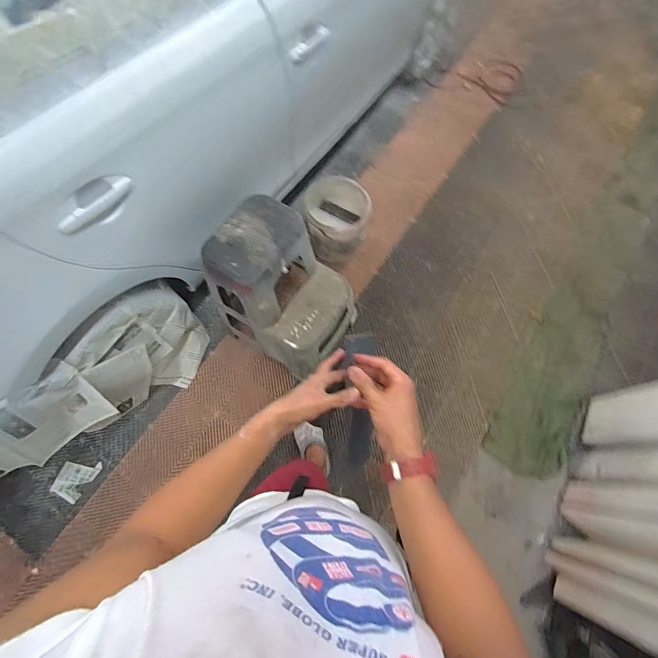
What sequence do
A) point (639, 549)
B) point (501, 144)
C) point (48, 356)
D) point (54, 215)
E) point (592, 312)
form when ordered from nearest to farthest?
point (54, 215)
point (48, 356)
point (639, 549)
point (592, 312)
point (501, 144)

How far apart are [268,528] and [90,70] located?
39.95 inches

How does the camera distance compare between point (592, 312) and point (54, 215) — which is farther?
point (592, 312)

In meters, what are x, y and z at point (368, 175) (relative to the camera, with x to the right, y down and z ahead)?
(0.236, -0.920, 2.113)

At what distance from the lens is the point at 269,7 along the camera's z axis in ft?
3.488

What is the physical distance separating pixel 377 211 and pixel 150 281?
1252mm

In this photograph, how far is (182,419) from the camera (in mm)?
1555

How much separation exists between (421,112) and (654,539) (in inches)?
94.93

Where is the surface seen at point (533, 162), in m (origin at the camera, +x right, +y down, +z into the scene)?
(1.149, -0.940, 1.990)

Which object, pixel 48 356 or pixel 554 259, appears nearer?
pixel 48 356

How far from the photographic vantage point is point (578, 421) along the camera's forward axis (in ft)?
5.029

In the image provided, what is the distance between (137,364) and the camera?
130.2cm

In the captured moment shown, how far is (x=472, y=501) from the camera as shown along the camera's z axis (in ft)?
4.773

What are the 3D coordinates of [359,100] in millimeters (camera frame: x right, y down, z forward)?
(156, -1178, 1825)

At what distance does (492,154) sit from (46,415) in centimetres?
239.5

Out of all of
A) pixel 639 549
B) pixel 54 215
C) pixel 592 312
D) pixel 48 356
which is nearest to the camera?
pixel 54 215

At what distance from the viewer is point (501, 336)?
1699 mm

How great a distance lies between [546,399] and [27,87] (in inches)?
79.74

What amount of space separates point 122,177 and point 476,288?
1.556 meters

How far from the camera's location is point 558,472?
4.822 ft

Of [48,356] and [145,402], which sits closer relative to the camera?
[48,356]

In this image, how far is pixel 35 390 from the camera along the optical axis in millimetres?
988

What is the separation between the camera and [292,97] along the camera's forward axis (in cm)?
133.4
